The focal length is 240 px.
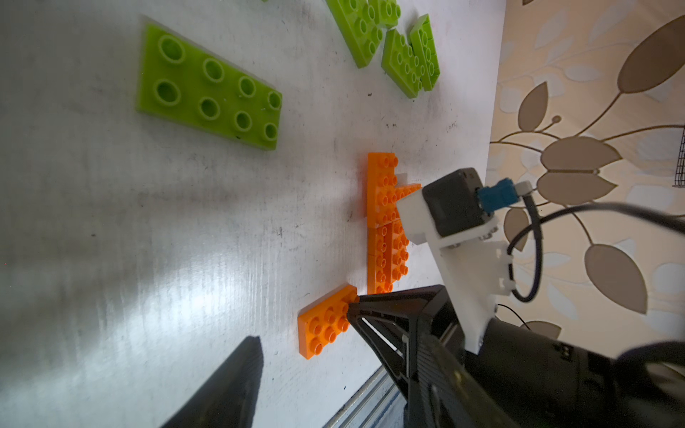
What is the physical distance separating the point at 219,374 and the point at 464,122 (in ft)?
1.589

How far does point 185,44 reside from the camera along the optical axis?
0.100 meters

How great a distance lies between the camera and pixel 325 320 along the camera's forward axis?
0.625 ft

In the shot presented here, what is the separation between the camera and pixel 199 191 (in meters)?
0.120

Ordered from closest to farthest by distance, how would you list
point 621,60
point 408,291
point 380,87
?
1. point 408,291
2. point 380,87
3. point 621,60

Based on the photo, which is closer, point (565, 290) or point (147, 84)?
point (147, 84)

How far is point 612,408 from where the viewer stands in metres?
0.107

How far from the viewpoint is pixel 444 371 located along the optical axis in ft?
0.242

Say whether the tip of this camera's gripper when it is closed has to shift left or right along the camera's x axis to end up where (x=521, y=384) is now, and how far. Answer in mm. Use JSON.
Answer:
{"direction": "right", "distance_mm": 94}

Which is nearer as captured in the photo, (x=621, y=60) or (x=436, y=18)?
(x=436, y=18)

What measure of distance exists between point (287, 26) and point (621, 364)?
245 millimetres

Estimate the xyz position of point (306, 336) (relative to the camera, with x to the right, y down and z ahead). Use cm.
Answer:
(-2.6, 8.6, 17.8)

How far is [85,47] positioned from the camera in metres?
0.087

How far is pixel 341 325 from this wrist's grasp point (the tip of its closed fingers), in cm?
11.5

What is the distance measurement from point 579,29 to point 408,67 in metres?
0.618

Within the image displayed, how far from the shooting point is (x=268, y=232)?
6.05 inches

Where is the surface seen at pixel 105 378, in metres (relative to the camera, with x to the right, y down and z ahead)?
(-0.101, 0.066, 0.102)

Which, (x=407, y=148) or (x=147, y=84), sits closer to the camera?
(x=147, y=84)

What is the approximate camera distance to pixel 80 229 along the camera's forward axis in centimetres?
9.1

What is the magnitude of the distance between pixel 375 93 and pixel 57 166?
0.209m

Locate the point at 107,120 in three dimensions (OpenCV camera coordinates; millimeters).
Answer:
(-91, -34, 93)

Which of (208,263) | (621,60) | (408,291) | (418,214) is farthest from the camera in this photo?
(621,60)

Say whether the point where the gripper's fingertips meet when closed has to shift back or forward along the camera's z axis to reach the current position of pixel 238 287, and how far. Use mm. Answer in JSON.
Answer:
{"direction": "forward", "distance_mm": 47}

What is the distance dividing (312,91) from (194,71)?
7.9cm

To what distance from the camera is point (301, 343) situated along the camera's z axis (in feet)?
0.600

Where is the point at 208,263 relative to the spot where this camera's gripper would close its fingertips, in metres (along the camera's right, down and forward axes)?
(-0.071, -0.025, 0.033)
